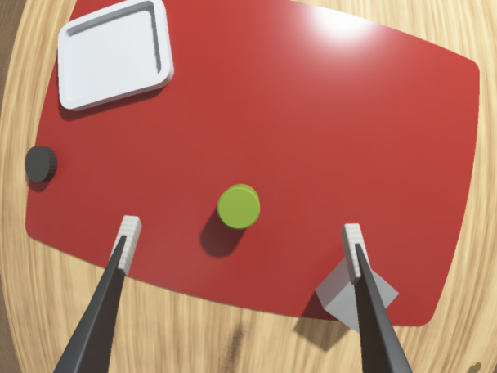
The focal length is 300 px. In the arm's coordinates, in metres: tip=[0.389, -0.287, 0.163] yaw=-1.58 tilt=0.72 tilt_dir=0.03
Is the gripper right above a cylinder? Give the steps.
Cylinder: at (239, 207)
Where the gripper would land if lowered vertically: (245, 205)
Offset right in the image: about -0.004 m
Offset up in the image: about -0.001 m
Image right, in the arm's axes = (cos(yaw), sin(yaw)) = (cos(-1.58), sin(-1.58)) = (-0.009, -1.000)
Image up, in the arm's axes = (-sin(yaw), cos(yaw)) = (1.000, -0.009)
Move = offset right * image right + offset up * image up = -0.004 * (-0.009, -1.000) + (-0.001) * (1.000, -0.009) = (-0.001, 0.004) m
Goal = tip + move = (0.389, -0.287) + (-0.001, 0.004) = (0.388, -0.283) m
Distance to move = sqrt((-0.001)^2 + 0.004^2) = 0.004 m
Lined up (within 0.02 m)? 0.004 < 0.02, so yes
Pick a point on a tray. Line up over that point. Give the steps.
Tray: at (114, 53)
Where the gripper would land if lowered vertically: (245, 205)
Offset right in the image: about -0.125 m
Offset up in the image: about 0.126 m
Image right, in the arm's axes = (cos(yaw), sin(yaw)) = (cos(-1.58), sin(-1.58)) = (-0.009, -1.000)
Image up, in the arm's axes = (-sin(yaw), cos(yaw)) = (1.000, -0.009)
Move = offset right * image right + offset up * image up = -0.125 * (-0.009, -1.000) + 0.126 * (1.000, -0.009) = (0.127, 0.124) m
Goal = tip + move = (0.389, -0.287) + (0.127, 0.124) = (0.516, -0.163) m
Distance to move = sqrt(0.127^2 + 0.124^2) = 0.177 m
Already lined up (within 0.02 m)? 0.177 >= 0.02, so no
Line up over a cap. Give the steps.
Cap: at (41, 164)
Where the gripper would land if lowered vertically: (245, 205)
Offset right in the image: about -0.193 m
Offset up in the image: about 0.021 m
Image right, in the arm's axes = (cos(yaw), sin(yaw)) = (cos(-1.58), sin(-1.58)) = (-0.009, -1.000)
Image up, in the arm's axes = (-sin(yaw), cos(yaw)) = (1.000, -0.009)
Move = offset right * image right + offset up * image up = -0.193 * (-0.009, -1.000) + 0.021 * (1.000, -0.009) = (0.023, 0.193) m
Goal = tip + move = (0.389, -0.287) + (0.023, 0.193) = (0.412, -0.094) m
Distance to move = sqrt(0.023^2 + 0.193^2) = 0.194 m
Already lined up (within 0.02 m)? 0.194 >= 0.02, so no
